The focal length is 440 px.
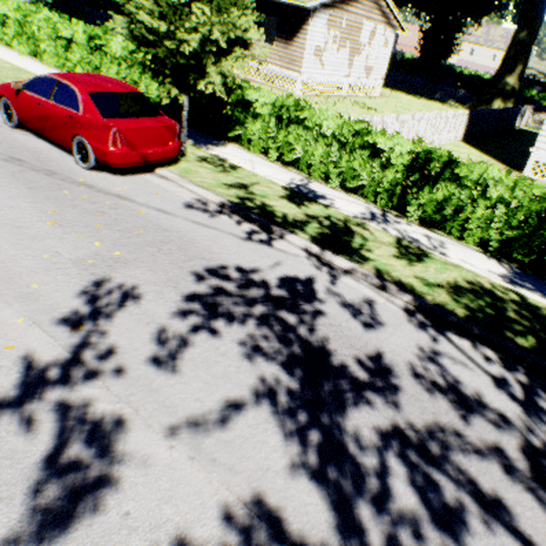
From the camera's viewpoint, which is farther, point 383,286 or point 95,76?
point 95,76

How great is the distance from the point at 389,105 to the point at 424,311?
24972mm

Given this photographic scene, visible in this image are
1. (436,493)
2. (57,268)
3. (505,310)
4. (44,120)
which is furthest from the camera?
(44,120)

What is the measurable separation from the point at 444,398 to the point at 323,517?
7.64 ft

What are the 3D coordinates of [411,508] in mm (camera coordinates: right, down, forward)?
(1343, 2224, 4110)

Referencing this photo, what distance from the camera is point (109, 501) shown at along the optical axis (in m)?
3.96

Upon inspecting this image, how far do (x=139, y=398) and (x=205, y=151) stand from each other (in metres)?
8.64

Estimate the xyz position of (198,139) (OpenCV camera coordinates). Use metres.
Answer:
(-2.04, -3.91, 13.14)

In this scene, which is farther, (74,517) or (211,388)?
(211,388)

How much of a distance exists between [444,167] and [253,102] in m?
5.82

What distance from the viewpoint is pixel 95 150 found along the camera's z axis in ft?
31.4

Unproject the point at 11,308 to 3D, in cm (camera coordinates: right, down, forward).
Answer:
(-307, 41, 590)

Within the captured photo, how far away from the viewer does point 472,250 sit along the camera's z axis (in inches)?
366

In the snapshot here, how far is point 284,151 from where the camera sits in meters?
12.1

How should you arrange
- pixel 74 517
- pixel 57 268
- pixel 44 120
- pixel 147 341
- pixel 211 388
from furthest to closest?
pixel 44 120 → pixel 57 268 → pixel 147 341 → pixel 211 388 → pixel 74 517

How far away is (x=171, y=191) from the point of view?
979cm

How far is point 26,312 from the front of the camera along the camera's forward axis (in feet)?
19.2

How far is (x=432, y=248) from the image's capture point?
358 inches

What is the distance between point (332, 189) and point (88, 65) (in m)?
11.3

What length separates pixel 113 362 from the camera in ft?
17.4

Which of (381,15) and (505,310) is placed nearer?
(505,310)

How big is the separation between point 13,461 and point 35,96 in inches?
350

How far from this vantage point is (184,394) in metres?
5.02
